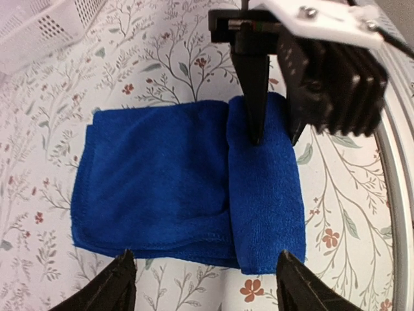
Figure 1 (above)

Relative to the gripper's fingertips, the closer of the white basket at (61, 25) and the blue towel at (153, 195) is the blue towel.
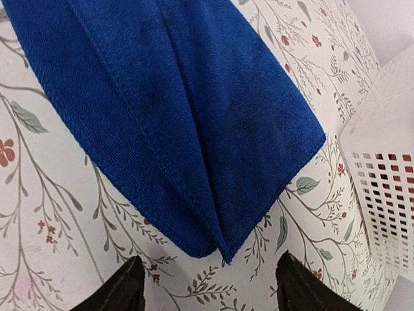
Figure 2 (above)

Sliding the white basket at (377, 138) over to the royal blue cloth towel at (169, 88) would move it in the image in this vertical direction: up.
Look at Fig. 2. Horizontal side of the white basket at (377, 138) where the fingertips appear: left
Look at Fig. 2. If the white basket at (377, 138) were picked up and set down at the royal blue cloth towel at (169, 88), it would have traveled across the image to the left.
